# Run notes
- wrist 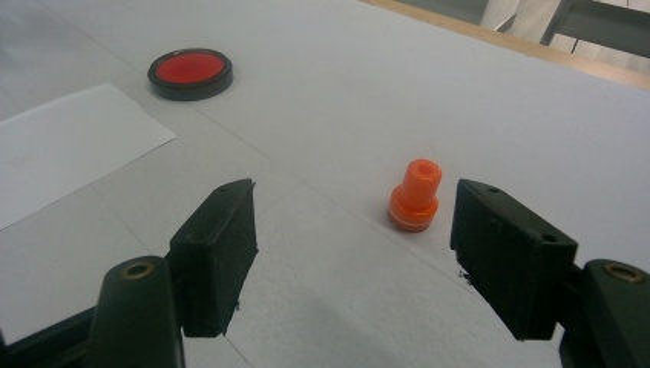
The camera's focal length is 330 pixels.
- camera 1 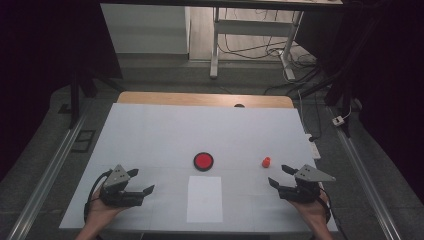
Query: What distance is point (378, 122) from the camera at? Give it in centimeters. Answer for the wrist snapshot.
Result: It's about 25.8 cm away.
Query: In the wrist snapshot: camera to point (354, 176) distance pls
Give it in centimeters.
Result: I'd estimate 21.7 cm.
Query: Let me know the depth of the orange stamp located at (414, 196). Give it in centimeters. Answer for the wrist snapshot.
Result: That's 17.3 cm.
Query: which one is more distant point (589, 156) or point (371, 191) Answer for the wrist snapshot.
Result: point (589, 156)
